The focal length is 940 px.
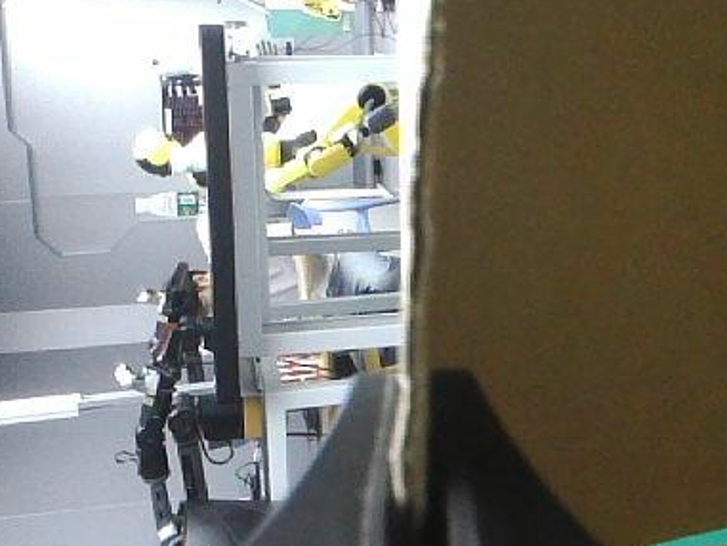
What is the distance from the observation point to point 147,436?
186.8 centimetres

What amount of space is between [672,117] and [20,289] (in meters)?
4.90

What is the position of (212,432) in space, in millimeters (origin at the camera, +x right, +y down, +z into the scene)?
(-291, 308, 1891)

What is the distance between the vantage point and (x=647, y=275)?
17.3cm

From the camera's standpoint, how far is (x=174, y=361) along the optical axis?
6.350ft

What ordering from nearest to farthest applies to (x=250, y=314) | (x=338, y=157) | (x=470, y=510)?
(x=470, y=510) < (x=250, y=314) < (x=338, y=157)

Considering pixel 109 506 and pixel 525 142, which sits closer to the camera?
pixel 525 142

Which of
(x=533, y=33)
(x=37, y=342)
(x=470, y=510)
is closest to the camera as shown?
(x=470, y=510)

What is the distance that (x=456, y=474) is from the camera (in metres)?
0.09

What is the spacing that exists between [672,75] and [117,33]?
4458 millimetres

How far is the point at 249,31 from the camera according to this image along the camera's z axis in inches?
125.66

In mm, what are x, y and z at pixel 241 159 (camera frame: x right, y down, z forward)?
(-224, -209, 1730)

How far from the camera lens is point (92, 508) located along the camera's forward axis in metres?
3.64

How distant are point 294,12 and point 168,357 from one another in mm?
1386

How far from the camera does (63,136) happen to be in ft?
14.73

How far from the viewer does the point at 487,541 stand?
80 millimetres

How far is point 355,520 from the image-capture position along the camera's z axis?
8.4cm

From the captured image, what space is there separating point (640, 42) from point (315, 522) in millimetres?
113

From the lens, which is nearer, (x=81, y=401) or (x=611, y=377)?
(x=611, y=377)

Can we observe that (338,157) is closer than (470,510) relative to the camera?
No

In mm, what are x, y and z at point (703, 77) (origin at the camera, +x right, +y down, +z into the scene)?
(62, -36, 167)
